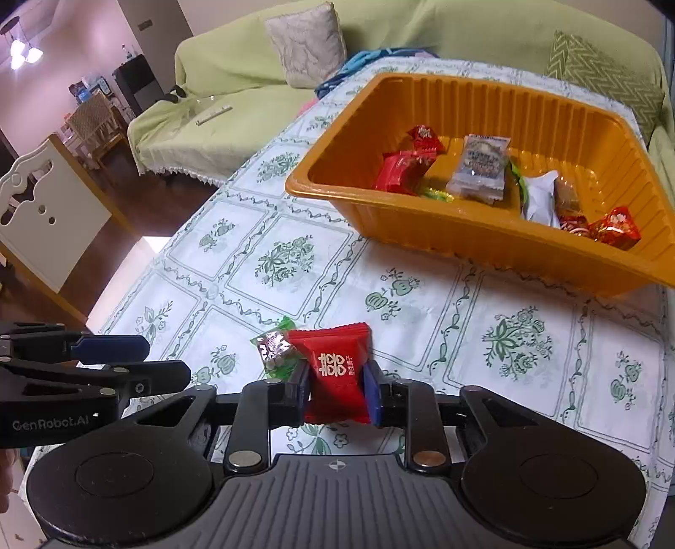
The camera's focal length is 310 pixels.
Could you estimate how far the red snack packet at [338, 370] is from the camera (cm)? 12.8 cm
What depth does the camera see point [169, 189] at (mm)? 1925 mm
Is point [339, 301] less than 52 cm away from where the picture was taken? yes
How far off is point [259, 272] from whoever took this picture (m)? 0.241 m
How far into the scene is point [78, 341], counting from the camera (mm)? 146 mm
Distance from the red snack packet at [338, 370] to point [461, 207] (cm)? 10.1 cm
